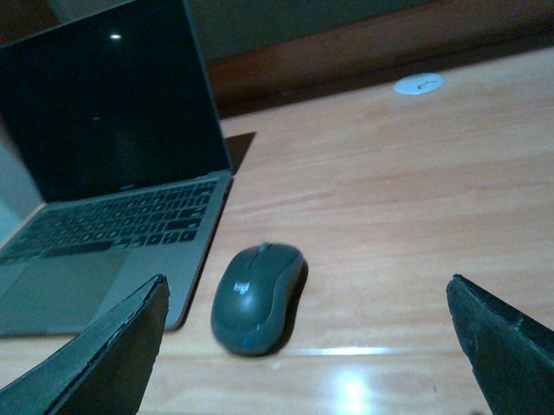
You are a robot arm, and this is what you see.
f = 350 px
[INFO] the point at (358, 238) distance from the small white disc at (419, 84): 301 millimeters.
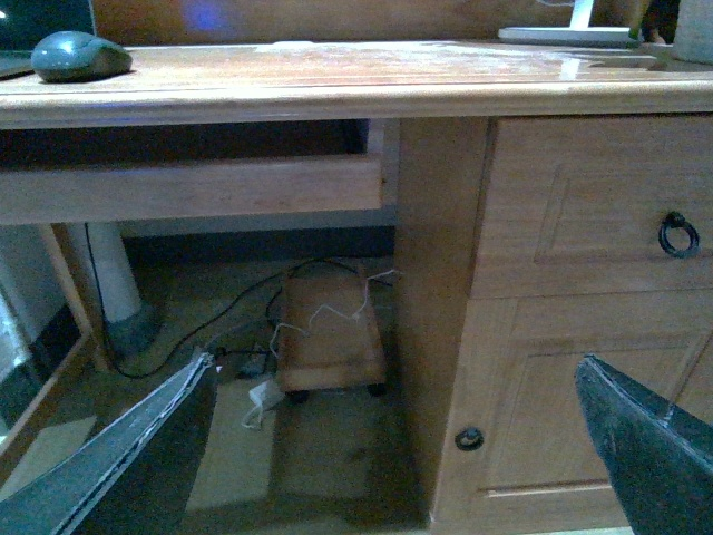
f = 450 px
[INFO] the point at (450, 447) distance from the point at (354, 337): 545 millimeters.
